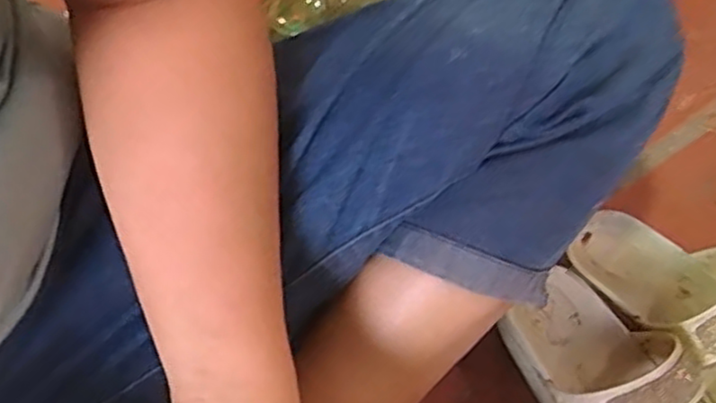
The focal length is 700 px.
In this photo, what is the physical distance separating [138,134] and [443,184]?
0.13 meters

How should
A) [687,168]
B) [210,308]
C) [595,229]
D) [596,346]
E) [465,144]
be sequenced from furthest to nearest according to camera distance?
[687,168], [595,229], [596,346], [465,144], [210,308]

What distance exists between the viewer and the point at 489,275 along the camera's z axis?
0.33m

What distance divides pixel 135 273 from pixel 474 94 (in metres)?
0.17

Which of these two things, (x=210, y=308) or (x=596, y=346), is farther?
(x=596, y=346)

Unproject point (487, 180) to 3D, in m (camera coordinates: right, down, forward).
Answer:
(0.061, -0.010, 0.332)

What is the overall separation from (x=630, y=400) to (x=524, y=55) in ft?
0.74

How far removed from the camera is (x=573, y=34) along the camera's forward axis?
0.33m

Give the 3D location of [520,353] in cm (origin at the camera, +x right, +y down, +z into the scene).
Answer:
(11.3, 10.6, 48.0)

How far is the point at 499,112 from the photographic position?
1.052 feet

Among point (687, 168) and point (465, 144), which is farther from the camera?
point (687, 168)

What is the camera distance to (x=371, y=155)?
0.33m

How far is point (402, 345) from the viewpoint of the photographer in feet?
1.12

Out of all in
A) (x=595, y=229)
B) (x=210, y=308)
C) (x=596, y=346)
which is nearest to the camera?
(x=210, y=308)

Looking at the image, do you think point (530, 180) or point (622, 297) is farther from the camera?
point (622, 297)

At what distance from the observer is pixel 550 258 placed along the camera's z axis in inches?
13.54

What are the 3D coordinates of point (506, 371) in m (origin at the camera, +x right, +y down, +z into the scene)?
(0.105, 0.120, 0.484)

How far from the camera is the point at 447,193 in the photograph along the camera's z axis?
33.0cm

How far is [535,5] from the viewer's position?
0.33 metres

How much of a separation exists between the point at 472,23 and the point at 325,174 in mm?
97

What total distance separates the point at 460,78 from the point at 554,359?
239 mm

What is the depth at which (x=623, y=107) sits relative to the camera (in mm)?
332

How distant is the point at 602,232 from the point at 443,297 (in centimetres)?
23.3
